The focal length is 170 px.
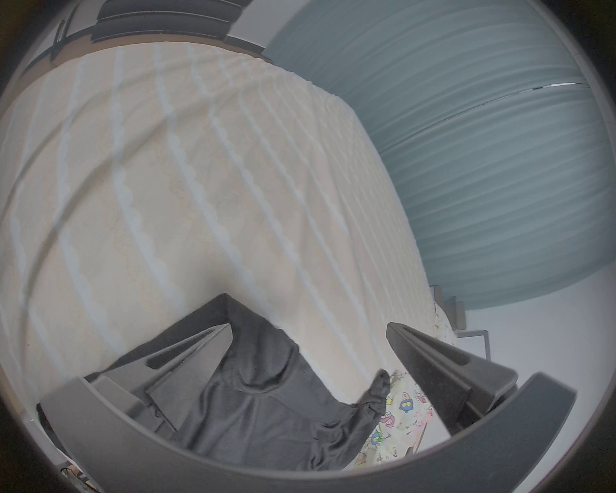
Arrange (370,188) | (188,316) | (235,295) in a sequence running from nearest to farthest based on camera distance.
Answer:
(188,316) → (235,295) → (370,188)

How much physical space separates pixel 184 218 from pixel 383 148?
1364 millimetres

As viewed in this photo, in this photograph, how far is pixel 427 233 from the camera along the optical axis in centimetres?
119.0

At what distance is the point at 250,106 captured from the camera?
25.1cm

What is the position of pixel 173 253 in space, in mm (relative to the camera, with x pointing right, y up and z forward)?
(-132, -7, 137)

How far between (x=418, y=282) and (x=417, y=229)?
0.618 meters

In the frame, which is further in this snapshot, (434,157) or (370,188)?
(434,157)

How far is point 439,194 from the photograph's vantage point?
3.308 feet

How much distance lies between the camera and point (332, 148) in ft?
1.424

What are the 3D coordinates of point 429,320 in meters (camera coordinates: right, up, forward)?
(0.784, -0.471, 0.864)

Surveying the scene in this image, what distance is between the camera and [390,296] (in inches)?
18.56

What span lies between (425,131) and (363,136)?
0.586 metres

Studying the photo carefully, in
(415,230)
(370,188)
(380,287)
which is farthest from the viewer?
(415,230)

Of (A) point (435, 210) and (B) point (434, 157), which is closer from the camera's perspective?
(B) point (434, 157)

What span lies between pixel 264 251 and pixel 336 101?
86.0cm

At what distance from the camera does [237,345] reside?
14.7 centimetres

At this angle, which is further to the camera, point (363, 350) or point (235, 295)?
point (363, 350)

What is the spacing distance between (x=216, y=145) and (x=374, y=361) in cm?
52.6

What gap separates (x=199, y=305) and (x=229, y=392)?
0.098 meters

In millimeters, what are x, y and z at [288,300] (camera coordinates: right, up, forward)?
(-25, -73, 219)

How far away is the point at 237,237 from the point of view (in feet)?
0.623

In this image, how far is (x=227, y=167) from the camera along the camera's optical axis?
0.199 m

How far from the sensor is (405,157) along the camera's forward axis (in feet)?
3.382
